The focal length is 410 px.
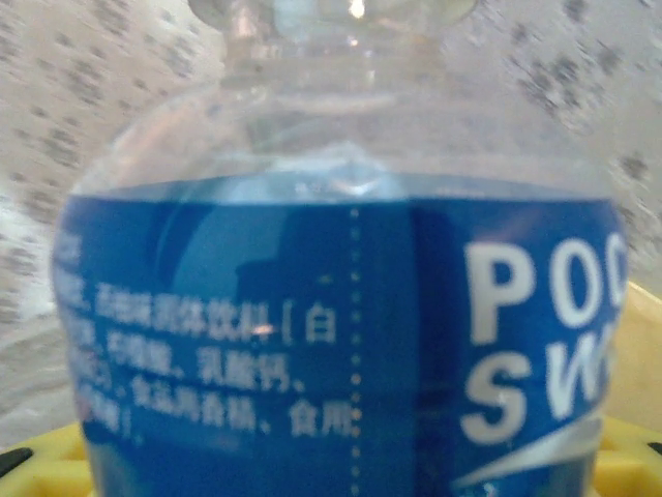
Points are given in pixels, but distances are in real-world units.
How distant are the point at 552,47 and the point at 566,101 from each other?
31 mm

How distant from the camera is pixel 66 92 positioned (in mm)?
466

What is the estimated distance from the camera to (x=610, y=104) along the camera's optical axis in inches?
8.18

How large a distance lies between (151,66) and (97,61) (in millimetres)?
59

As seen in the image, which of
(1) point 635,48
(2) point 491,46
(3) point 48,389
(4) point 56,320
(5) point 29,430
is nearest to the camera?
(1) point 635,48

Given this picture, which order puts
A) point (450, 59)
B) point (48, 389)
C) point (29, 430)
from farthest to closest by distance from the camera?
point (48, 389), point (29, 430), point (450, 59)

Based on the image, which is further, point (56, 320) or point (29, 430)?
point (56, 320)

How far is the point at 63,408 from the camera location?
0.493m

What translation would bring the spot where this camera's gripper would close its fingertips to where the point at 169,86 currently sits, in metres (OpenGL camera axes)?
(-0.214, 0.248, -0.431)

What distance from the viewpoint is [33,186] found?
0.501 meters

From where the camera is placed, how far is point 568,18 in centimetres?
20.7

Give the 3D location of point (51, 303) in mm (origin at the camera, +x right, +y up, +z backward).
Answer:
(-423, -82, -601)

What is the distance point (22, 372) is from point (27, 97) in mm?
352

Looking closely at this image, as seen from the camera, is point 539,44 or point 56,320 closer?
point 539,44

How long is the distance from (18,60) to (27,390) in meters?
0.397

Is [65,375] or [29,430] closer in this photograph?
[29,430]

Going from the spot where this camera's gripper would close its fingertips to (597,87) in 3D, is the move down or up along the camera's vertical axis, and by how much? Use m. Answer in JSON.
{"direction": "up", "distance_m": 0.120}

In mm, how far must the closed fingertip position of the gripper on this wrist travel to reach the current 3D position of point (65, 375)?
573

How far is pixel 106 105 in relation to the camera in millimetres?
496

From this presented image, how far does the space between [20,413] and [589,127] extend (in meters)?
0.650

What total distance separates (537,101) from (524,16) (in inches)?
1.89

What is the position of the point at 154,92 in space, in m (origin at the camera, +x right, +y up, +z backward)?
(-0.230, 0.202, -0.519)

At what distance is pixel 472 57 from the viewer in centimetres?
26.7

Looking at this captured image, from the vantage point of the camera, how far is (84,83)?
1.544 feet

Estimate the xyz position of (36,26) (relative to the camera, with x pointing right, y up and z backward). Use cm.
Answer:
(-31.0, 23.4, -42.1)

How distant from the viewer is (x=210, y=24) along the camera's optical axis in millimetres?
509

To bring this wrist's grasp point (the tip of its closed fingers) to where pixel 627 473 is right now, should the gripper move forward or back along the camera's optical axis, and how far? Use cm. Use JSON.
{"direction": "back", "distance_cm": 3.8}
